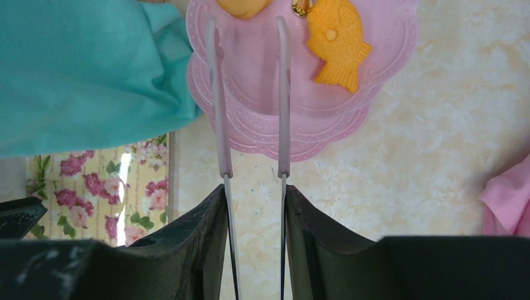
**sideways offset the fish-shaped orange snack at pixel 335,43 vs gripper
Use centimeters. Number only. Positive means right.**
5

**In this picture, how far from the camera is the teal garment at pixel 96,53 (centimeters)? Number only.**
29

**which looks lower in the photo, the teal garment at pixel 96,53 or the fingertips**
the fingertips

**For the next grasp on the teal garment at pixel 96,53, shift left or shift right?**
left

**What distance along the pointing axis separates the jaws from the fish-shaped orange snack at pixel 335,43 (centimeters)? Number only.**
8

